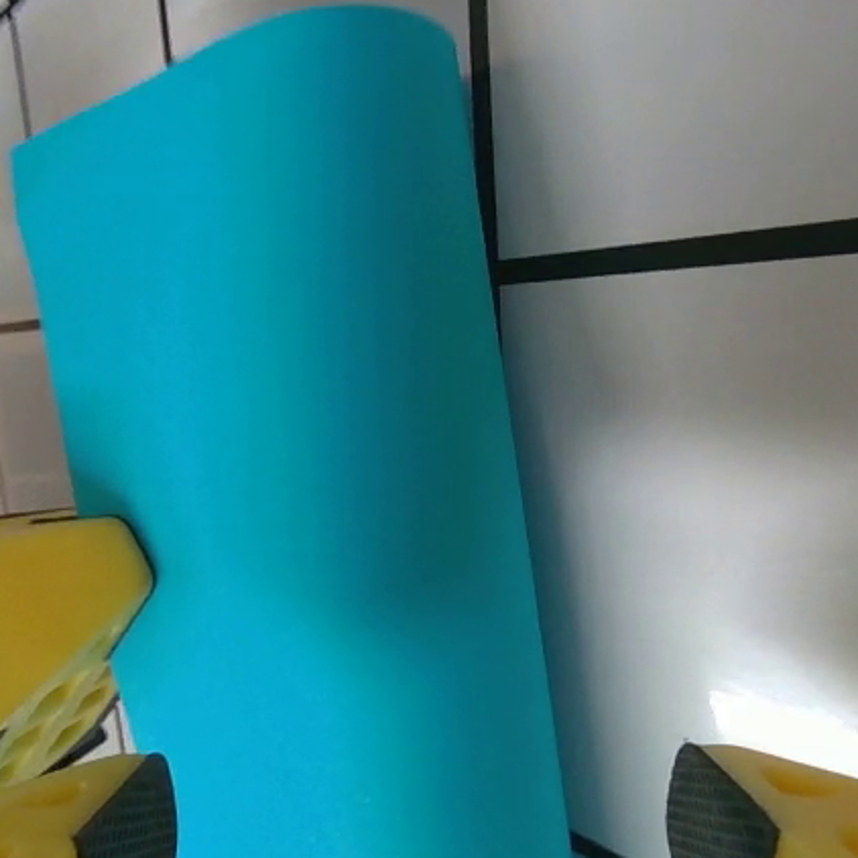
Input: Determine how far the end effector tips are from the teal paper located at column 253, row 230. (Unit: millimetres) Tell me briefly.
Output: That's about 79 millimetres.
